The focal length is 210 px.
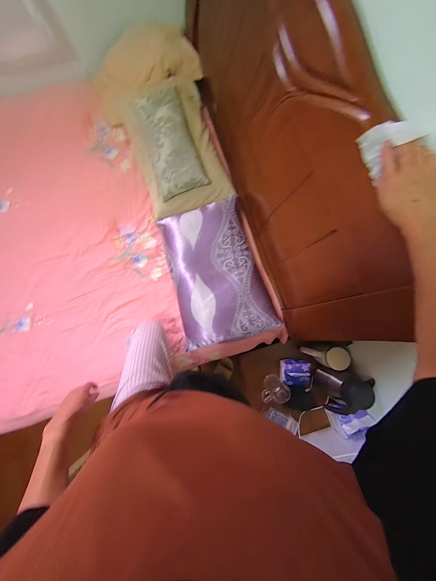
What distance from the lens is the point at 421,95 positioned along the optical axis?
0.406m

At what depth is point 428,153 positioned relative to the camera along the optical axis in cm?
34.8

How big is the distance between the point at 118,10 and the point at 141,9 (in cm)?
13.1

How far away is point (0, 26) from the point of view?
82.9cm

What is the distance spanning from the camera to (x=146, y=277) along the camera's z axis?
96.7 cm

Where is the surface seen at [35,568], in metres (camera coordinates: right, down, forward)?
(-0.137, 0.209, 0.158)

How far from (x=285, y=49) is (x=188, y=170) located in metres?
0.463

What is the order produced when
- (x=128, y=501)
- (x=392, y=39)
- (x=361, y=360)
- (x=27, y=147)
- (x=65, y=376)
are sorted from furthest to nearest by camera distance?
(x=27, y=147)
(x=65, y=376)
(x=361, y=360)
(x=392, y=39)
(x=128, y=501)

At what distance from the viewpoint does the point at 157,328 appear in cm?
77.0

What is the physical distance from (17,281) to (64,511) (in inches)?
43.42

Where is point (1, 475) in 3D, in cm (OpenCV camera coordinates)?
(-142.0, 121.8, 137.6)

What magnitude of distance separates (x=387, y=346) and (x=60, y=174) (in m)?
1.585

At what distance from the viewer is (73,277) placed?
96.9 cm

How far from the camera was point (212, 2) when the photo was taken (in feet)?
2.507

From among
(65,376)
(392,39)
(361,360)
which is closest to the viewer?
(392,39)

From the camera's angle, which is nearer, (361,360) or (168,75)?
(361,360)

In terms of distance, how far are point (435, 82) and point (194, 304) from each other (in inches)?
31.62

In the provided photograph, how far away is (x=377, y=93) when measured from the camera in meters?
0.418

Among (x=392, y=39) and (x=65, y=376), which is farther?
(x=65, y=376)

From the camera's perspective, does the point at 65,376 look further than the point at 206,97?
No

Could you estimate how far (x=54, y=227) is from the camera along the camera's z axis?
1.000 meters

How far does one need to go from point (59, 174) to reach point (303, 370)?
1.478 m

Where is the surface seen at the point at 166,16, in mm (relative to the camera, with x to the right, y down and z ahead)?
(-317, -1690, 1294)
